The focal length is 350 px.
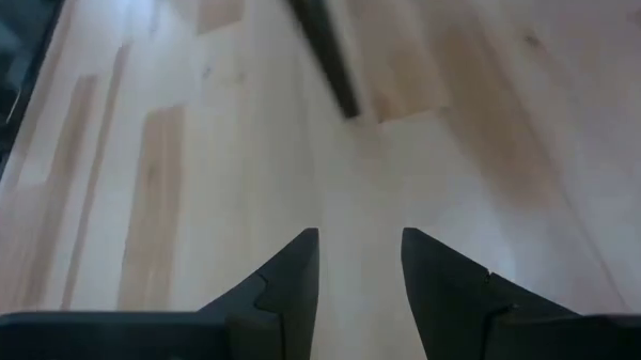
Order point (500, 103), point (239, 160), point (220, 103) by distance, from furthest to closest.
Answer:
point (220, 103) > point (239, 160) > point (500, 103)

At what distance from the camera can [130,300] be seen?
0.684 ft

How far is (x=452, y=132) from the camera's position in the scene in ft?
0.640

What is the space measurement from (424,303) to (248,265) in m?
0.130

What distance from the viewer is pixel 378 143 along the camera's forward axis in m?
0.206

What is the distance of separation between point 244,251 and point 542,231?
0.507ft

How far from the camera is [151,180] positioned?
247 mm

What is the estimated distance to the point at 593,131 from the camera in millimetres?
172

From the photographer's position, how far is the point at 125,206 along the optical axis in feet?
0.799

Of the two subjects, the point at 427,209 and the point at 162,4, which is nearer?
the point at 427,209

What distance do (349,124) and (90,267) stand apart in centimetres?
19.3

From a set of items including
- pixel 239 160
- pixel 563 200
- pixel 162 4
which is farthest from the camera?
pixel 162 4

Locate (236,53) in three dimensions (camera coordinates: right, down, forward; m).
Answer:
(-0.067, -0.101, 0.281)

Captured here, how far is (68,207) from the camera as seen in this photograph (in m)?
0.259

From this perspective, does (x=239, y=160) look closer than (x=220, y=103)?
Yes

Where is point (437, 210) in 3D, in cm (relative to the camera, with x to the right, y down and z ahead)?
(6.1, 1.6, 17.8)

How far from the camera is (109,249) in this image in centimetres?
23.1

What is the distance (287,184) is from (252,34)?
0.147 meters

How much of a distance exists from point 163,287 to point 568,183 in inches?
8.90

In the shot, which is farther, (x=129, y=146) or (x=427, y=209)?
(x=129, y=146)

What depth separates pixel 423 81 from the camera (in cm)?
21.6

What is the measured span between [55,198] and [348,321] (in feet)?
0.808

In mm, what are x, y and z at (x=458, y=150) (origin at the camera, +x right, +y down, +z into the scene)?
(76, -16, 189)
